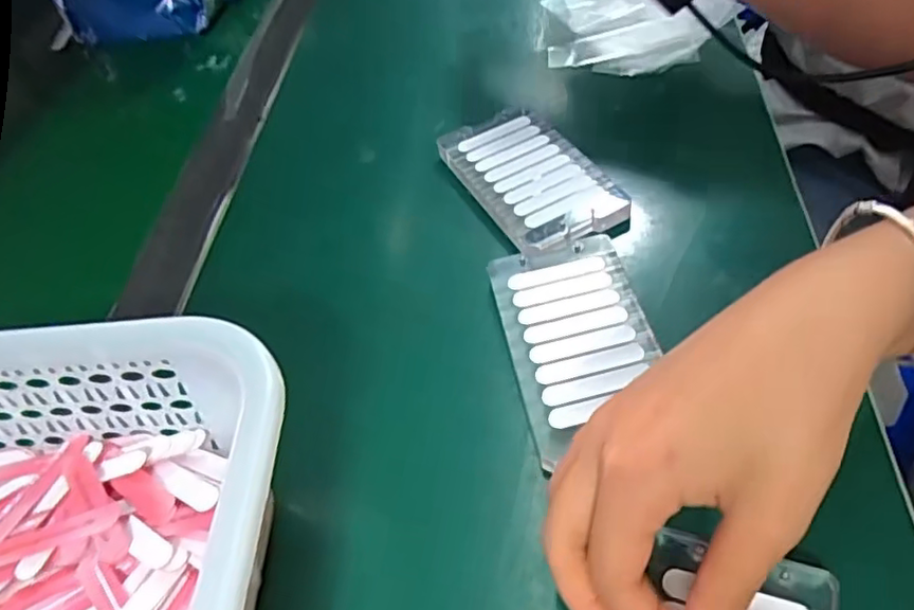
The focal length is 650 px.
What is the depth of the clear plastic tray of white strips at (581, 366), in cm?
32.2
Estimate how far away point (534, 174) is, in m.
0.394
